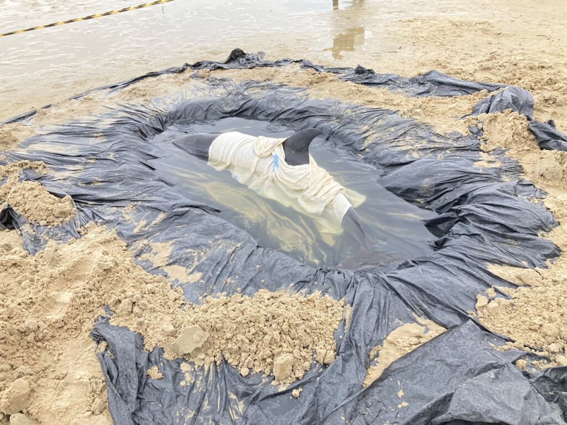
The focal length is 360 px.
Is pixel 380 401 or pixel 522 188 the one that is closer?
pixel 380 401

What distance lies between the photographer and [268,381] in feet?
8.18

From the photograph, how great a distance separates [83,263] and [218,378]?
5.79 ft

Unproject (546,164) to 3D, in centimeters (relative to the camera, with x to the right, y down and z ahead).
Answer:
(302, -55, 411)

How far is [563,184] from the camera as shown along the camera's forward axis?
4.05 meters

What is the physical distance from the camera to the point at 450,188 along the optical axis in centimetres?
434

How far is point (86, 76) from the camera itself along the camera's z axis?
781 centimetres

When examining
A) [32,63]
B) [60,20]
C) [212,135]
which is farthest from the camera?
[60,20]

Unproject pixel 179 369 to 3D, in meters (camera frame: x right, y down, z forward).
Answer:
(-0.75, 1.12, 2.56)

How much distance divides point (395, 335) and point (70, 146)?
16.8ft

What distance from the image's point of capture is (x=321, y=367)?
2547 millimetres

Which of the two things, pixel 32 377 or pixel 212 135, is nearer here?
pixel 32 377

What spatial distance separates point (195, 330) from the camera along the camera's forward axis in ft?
8.50

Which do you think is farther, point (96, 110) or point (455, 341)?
point (96, 110)

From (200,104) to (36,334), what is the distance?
4.76 meters

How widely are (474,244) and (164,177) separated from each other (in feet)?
12.9

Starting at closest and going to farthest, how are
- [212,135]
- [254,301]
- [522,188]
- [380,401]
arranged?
[380,401], [254,301], [522,188], [212,135]

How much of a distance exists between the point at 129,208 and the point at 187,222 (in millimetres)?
768

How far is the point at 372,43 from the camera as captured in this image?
872 centimetres

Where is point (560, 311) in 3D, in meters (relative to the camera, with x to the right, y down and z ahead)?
(2.09, 0.75, 2.70)

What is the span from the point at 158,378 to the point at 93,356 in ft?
1.81

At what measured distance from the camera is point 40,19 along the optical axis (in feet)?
36.3

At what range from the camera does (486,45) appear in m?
7.97
